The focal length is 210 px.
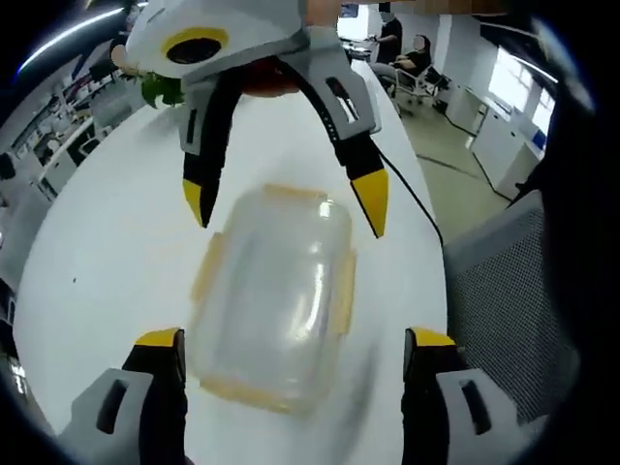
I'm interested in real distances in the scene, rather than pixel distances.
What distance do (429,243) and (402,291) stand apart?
88 mm

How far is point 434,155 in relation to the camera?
1.783 metres

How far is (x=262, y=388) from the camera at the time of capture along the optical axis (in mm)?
153

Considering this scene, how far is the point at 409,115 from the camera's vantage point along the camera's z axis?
90.73 inches

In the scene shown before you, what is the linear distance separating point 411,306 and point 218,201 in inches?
11.40

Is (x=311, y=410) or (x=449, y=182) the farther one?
(x=449, y=182)

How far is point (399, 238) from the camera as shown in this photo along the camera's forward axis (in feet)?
0.816

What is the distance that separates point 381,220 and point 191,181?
5.25 inches

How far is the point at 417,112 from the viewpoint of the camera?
7.933ft

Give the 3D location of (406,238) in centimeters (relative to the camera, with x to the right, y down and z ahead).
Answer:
(13.8, 0.5, 24.9)

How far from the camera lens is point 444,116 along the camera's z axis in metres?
2.509

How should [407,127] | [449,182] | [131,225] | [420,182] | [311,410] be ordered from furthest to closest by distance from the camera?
1. [407,127]
2. [449,182]
3. [420,182]
4. [131,225]
5. [311,410]

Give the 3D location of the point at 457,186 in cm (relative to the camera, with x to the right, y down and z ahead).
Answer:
(149.9, -46.7, 153.1)

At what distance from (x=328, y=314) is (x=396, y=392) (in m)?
0.118

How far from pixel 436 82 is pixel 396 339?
13.084 feet

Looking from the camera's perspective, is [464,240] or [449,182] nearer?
[464,240]

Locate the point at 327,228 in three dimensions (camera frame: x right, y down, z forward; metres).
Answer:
(0.031, -0.008, 0.256)

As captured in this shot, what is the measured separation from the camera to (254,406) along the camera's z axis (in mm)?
142

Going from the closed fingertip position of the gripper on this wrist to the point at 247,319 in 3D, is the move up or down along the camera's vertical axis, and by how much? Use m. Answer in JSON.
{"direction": "down", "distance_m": 0.036}

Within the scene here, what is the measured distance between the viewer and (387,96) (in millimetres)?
568

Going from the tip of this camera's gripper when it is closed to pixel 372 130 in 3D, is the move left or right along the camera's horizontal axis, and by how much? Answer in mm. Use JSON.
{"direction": "right", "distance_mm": 40}

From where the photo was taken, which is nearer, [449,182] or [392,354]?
[392,354]

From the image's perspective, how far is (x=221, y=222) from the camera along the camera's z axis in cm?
25.8

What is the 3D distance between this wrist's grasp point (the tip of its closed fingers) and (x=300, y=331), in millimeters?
77

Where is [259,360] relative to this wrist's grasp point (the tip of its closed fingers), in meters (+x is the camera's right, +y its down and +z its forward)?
(-0.040, 0.072, 0.045)

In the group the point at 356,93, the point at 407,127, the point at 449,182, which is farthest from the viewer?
the point at 407,127

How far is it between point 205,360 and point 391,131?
542 millimetres
